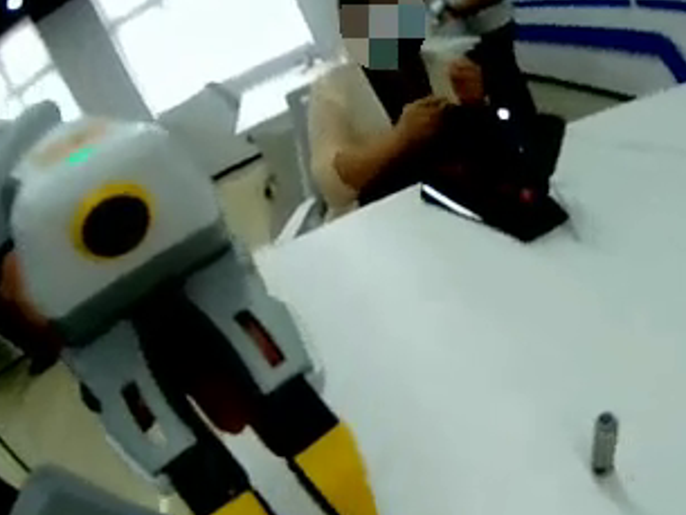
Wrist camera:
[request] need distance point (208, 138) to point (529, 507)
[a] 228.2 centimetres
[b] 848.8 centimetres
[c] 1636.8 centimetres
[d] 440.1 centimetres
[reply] d
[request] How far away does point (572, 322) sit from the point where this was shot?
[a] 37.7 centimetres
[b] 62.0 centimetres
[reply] a
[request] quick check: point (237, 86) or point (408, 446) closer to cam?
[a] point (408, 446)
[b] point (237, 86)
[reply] a
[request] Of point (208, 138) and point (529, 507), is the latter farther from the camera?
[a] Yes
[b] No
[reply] b
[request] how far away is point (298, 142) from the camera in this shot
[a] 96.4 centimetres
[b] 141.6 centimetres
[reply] b
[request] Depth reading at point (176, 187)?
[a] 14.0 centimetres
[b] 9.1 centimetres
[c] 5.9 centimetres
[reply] a
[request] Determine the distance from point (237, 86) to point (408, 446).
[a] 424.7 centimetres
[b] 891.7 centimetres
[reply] a
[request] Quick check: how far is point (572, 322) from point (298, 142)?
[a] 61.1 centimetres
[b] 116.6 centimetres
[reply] b
